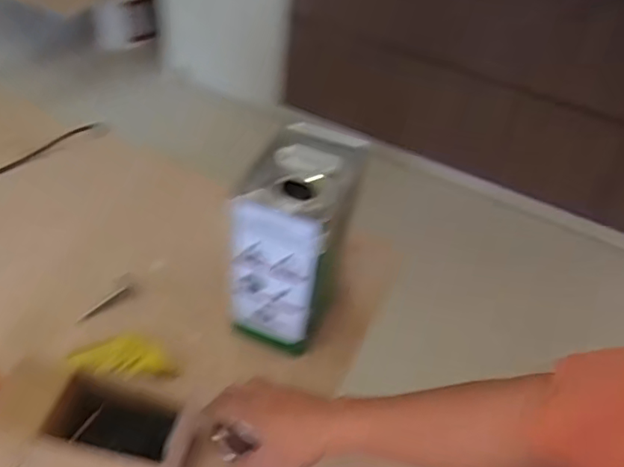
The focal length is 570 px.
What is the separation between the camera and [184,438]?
23.88 inches

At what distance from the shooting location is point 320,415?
1.762 feet

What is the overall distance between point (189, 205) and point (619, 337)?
141.7 cm

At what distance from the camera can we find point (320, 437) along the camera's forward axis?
0.532m

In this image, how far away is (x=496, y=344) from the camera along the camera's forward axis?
67.01 inches

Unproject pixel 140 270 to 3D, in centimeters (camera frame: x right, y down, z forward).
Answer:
(-22.6, 4.8, 74.6)

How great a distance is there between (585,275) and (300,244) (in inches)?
57.31

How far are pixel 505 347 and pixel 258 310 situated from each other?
1.250m

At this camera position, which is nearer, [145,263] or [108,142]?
[145,263]

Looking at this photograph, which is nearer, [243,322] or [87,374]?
[87,374]

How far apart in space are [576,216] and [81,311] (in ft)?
6.548

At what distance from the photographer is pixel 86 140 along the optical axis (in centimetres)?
88.5

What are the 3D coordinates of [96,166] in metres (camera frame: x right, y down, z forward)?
(-0.325, -0.100, 0.851)

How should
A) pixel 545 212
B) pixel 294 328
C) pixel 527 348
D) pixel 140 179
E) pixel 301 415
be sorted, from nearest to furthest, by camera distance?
pixel 301 415, pixel 294 328, pixel 140 179, pixel 527 348, pixel 545 212

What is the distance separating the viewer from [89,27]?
8.156ft

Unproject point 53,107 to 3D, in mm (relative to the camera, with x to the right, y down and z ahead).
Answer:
(-737, -360, 1608)

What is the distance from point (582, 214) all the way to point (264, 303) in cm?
193.2

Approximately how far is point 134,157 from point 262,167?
11.16 inches

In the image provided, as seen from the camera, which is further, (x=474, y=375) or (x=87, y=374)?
(x=474, y=375)

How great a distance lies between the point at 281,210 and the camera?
1.813 feet

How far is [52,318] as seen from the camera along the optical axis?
70.1 cm

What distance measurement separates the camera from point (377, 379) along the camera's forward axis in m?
1.714

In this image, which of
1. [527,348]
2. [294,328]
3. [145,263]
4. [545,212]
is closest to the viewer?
[294,328]
